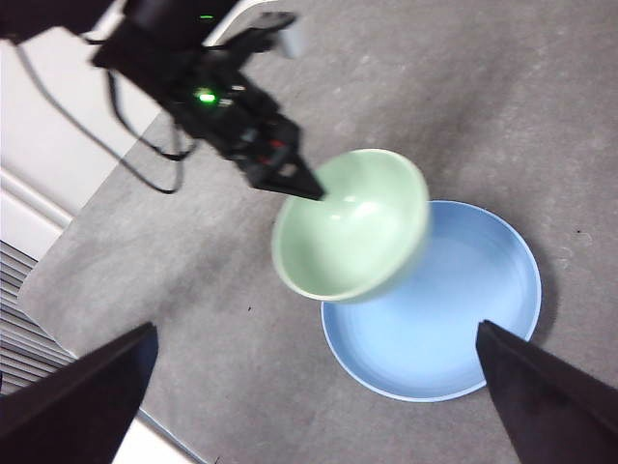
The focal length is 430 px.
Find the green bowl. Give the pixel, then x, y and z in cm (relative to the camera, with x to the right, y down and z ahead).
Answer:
[353,223], at (3.6, -0.7, 41.6)

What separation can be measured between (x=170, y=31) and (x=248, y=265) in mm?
304

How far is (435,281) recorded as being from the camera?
0.418 metres

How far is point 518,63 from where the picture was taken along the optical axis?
534 mm

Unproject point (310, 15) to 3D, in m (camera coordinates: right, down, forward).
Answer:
(-0.012, -0.404, 0.823)

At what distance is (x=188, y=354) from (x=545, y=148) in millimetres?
449

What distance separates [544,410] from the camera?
91 mm

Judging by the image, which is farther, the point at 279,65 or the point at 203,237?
the point at 279,65

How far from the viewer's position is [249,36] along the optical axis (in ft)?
1.071

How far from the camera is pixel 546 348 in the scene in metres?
0.354

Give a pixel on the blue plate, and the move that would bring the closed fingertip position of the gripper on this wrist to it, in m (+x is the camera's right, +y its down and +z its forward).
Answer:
(445,319), offset (0.116, 0.051, 0.272)

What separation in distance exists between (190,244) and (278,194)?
0.471 ft

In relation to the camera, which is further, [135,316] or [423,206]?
[135,316]

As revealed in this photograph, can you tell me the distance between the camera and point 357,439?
0.376 meters

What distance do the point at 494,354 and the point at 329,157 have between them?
1.624 ft

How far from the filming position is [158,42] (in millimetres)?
295

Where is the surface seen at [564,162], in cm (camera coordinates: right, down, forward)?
(24.6, -6.7, 43.5)

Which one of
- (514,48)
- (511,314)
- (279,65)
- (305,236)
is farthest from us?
(279,65)

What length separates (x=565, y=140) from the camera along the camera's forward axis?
448 millimetres
